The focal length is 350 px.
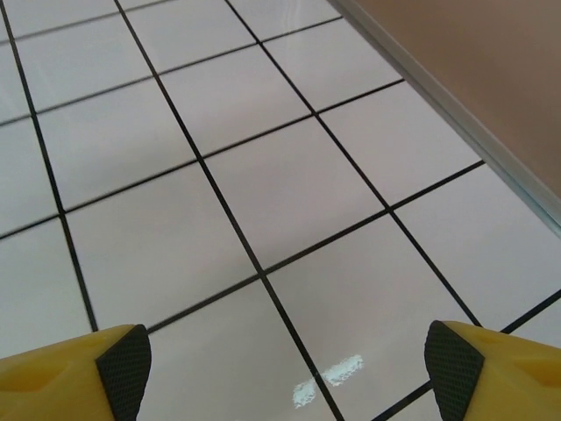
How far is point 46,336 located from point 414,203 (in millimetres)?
247

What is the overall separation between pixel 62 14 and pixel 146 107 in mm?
156

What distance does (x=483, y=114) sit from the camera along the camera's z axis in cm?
29.0

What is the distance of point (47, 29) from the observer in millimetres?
320

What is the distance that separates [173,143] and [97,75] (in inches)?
4.08

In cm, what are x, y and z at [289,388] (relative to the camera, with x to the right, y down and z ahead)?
(0.5, 9.5, 18.7)

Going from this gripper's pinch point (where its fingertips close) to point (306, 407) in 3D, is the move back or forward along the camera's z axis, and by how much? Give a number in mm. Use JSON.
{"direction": "forward", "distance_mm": 90}

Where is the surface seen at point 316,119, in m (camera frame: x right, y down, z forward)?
(0.030, -0.077, 0.281)

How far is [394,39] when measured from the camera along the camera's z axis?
333mm

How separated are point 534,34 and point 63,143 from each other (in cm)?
36.5

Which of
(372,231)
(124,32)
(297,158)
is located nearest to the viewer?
(372,231)

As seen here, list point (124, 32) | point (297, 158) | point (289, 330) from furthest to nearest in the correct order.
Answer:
point (124, 32) > point (297, 158) > point (289, 330)

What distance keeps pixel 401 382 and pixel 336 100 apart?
216 mm

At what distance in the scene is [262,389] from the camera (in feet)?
0.612

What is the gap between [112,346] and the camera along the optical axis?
77 millimetres

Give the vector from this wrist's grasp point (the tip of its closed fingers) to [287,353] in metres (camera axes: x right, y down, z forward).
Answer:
(0.002, 0.044, 0.103)

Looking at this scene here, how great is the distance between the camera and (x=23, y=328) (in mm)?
196

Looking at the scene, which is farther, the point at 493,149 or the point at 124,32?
the point at 124,32

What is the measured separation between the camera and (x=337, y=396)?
0.612 feet

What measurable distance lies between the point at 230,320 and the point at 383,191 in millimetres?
139

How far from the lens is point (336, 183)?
25.2 cm

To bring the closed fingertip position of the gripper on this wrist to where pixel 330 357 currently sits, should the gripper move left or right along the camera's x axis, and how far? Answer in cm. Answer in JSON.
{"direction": "right", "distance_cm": 2.7}

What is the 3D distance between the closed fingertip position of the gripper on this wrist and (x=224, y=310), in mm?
120

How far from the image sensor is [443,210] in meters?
0.245

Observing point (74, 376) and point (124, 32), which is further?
point (124, 32)

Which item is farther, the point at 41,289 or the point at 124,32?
the point at 124,32

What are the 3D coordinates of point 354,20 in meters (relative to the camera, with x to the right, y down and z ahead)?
(0.075, -0.195, 0.347)
